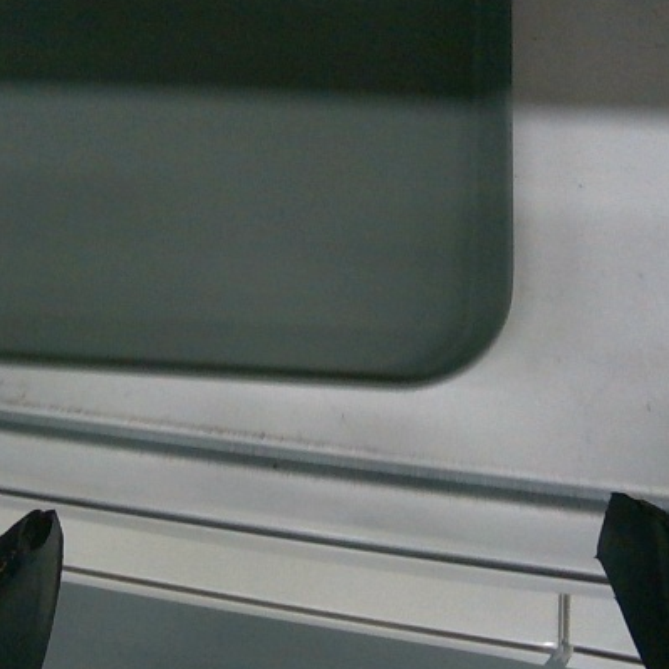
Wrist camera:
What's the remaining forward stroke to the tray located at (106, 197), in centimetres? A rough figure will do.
15 centimetres.
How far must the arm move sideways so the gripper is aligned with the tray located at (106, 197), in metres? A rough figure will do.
0.07 metres left.
